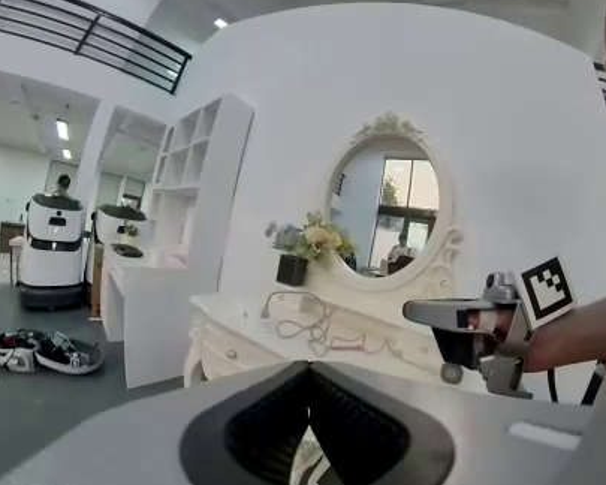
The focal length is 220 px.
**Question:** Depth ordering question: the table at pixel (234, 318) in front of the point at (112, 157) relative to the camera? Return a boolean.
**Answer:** True

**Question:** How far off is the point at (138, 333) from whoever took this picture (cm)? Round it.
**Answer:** 111 cm.

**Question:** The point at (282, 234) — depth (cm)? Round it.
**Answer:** 103 cm.

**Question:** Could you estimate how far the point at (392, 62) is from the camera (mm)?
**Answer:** 890 mm.

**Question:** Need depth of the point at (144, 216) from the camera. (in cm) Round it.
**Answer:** 218 cm.

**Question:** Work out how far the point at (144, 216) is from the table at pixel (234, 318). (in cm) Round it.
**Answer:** 217 cm.

